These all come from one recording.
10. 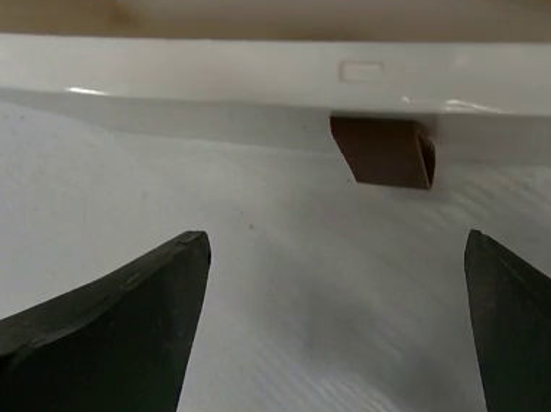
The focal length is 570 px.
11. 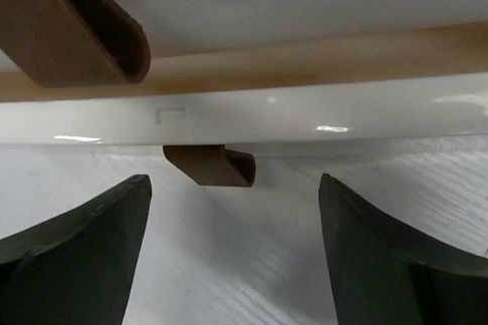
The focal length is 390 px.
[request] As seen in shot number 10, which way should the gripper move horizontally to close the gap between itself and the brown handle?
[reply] right
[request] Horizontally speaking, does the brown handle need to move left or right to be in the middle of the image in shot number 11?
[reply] right
